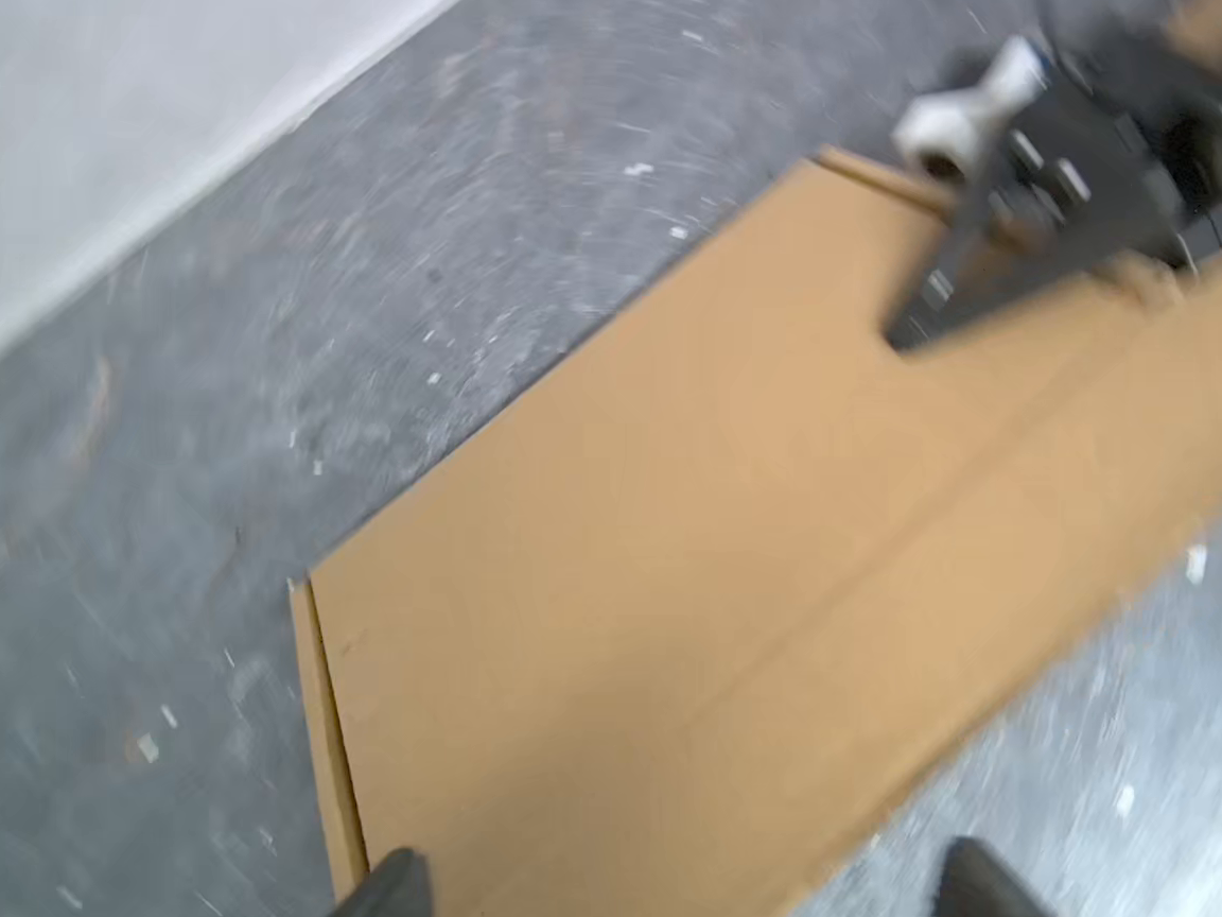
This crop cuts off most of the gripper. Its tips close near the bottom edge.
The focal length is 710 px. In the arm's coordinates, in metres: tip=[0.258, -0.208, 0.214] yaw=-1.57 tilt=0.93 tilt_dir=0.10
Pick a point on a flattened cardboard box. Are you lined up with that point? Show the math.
Flattened cardboard box: pixel (713, 564)
Going straight down, the gripper lands at: (720, 881)
Gap right in the picture ≈ -0.001 m
Gap up in the picture ≈ 0.078 m
Picture right, in the arm's axes = (cos(yaw), sin(yaw)) = (cos(-1.57), sin(-1.57)) = (0.001, -1.000)
Picture up, in the arm's axes = (-sin(yaw), cos(yaw)) = (1.000, 0.001)
Move = gap right × picture right + gap up × picture up = -0.001 × (0.001, -1.000) + 0.078 × (1.000, 0.001) = (0.078, 0.001) m
Goal = tip + move = (0.258, -0.208) + (0.078, 0.001) = (0.336, -0.207) m
Length of the move = √(0.078² + 0.001²) = 0.078 m
Lined up (within 0.02 m)? 0.078 ≥ 0.02, so no
